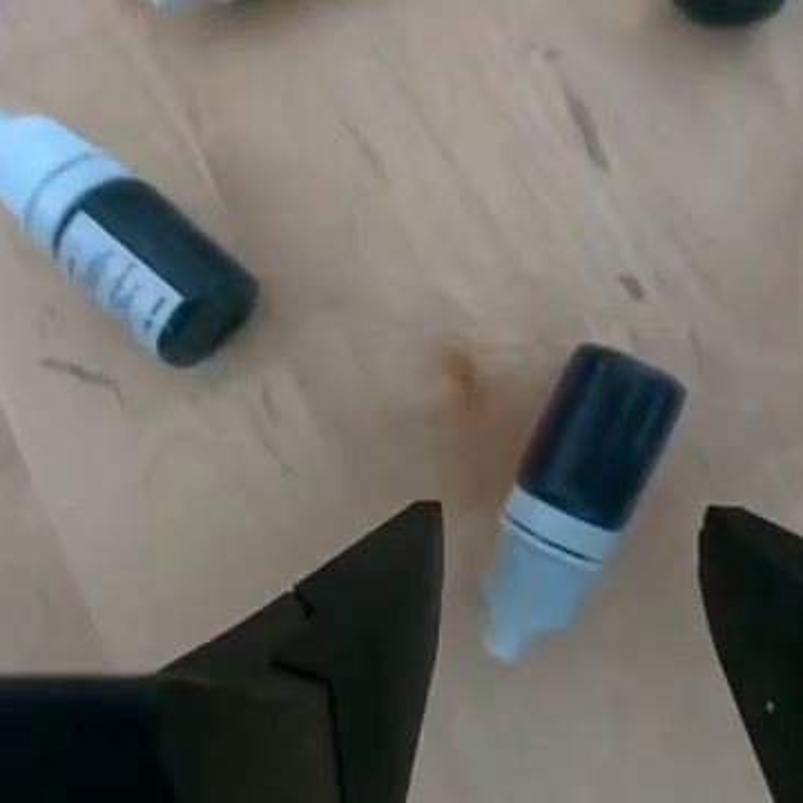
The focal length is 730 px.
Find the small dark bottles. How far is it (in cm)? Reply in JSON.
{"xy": [587, 478], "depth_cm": 10.8}
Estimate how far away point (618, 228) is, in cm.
12.4
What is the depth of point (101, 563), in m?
0.122
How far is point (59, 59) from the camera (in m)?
0.122
